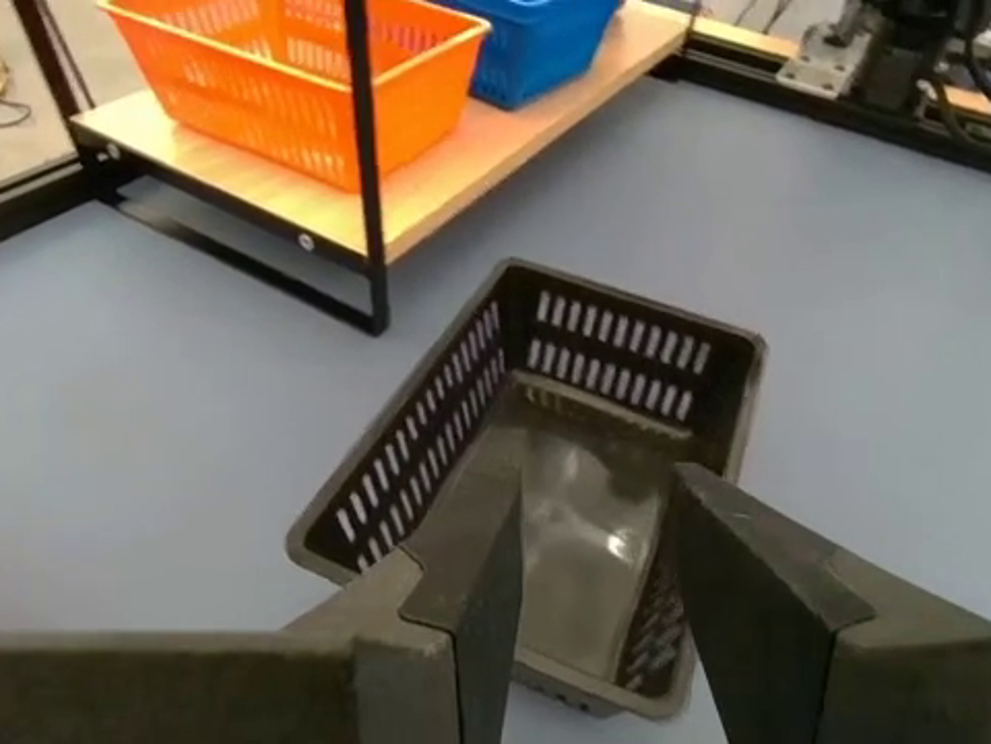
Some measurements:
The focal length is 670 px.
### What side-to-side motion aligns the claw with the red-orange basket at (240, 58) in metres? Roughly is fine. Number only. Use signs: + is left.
0.14

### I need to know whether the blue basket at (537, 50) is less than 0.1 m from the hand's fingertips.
no

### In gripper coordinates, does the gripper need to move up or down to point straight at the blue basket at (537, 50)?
up

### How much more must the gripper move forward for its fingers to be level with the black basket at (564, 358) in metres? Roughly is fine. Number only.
0.18

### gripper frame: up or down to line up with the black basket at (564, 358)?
down

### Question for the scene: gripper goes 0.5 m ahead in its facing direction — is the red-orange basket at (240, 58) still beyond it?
no

